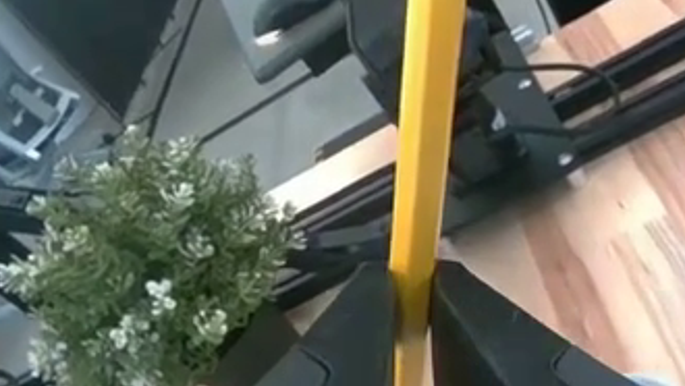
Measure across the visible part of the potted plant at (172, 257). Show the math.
Actual span: about 15.4 cm
Edge pixels: (41, 325), (276, 205)
Apparent span = sqrt((276 - 41)^2 + (325 - 205)^2) = 264 px
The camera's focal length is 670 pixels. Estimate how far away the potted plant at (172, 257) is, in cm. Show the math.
Depth = focal length * actual span / apparent span = 670 * 15.4 / 264 = 39.1 cm
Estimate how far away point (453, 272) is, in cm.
10.0
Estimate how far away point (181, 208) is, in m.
0.391
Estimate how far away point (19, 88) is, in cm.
350.5
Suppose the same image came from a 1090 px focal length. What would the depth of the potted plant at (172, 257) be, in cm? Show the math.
Depth = focal length * actual span / apparent span = 1090 * 15.4 / 264 = 63.6 cm
